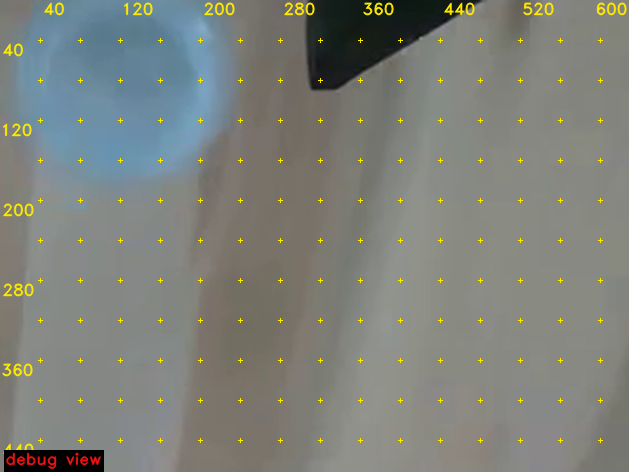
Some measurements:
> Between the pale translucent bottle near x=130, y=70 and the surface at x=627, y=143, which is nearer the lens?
pale translucent bottle near x=130, y=70
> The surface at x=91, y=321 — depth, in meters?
0.181
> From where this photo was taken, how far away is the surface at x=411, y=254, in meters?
0.189
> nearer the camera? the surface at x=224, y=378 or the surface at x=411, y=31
surface at x=411, y=31
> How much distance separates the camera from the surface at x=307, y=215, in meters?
0.180
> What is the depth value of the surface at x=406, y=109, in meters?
0.174
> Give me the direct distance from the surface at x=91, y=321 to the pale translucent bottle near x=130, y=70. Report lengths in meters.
0.064
